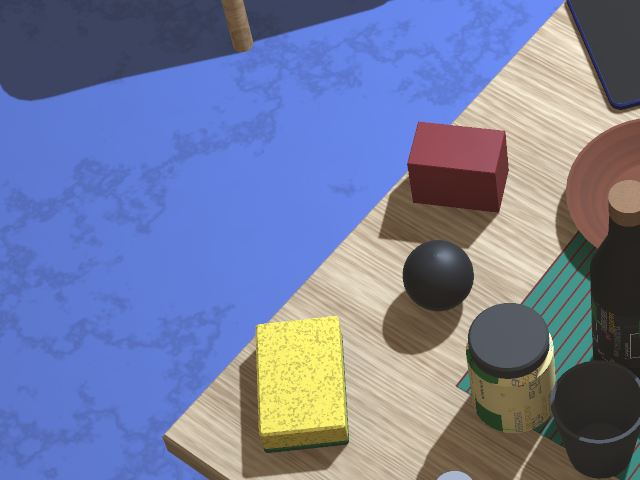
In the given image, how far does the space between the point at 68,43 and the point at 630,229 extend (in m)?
1.43

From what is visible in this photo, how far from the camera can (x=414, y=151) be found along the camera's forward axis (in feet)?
5.64

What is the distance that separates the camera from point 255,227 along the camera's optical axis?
2.52 metres

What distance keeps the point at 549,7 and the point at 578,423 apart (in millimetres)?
1165

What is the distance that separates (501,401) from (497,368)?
0.142 ft

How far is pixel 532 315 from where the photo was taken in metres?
1.56

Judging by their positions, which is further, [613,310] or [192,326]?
[192,326]

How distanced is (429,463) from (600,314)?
18.9 centimetres

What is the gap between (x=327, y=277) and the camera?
1.73 meters

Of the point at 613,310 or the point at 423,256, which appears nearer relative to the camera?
the point at 613,310

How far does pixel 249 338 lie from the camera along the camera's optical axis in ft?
7.95

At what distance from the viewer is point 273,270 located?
247.6 cm

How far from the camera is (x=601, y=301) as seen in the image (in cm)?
153.0

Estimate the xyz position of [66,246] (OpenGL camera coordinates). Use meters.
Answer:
(-0.323, -0.008, -2.539)

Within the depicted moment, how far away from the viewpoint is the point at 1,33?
108.92 inches

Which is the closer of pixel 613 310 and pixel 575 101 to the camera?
pixel 613 310

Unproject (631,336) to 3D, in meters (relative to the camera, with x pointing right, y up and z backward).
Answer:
(0.243, -0.075, -1.551)
